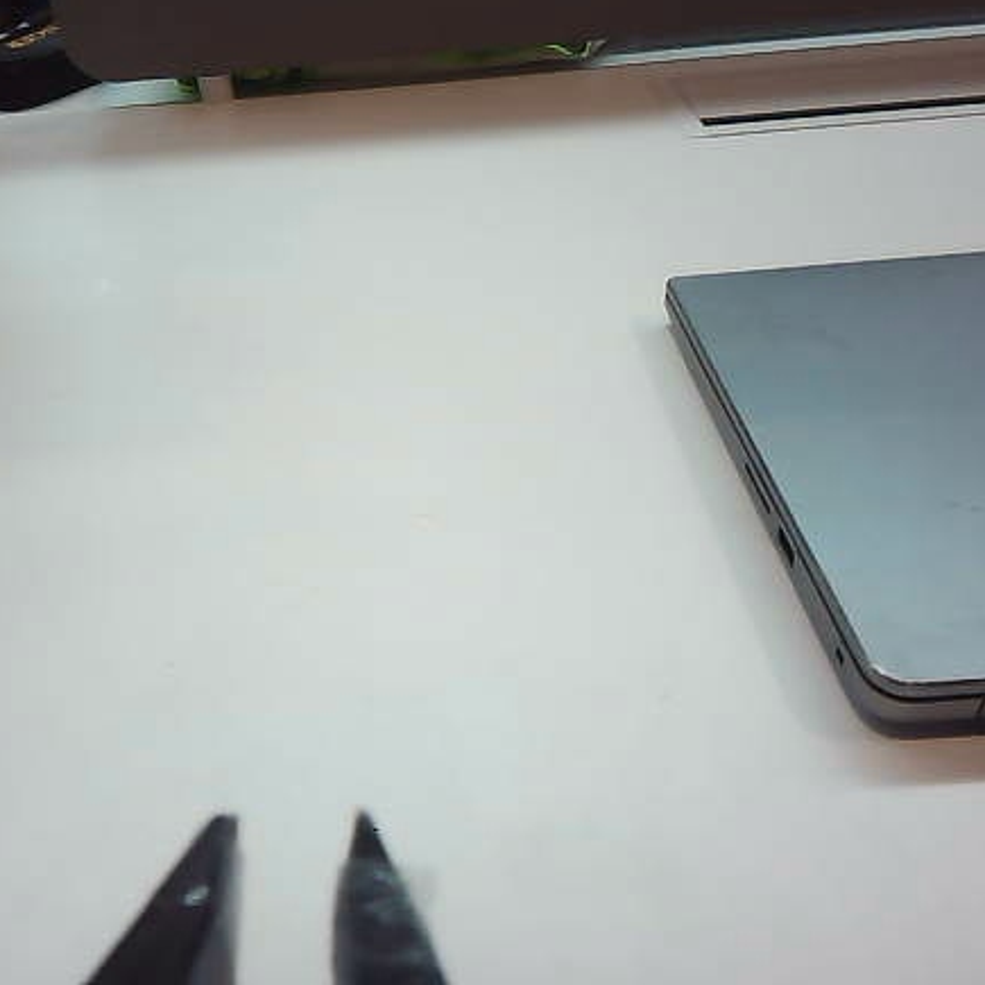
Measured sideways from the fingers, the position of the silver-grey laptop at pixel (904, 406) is 18.2 cm to the right.
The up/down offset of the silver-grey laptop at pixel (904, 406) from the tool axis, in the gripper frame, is 8.0 cm down.
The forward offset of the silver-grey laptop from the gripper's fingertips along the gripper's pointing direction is 25.2 cm.
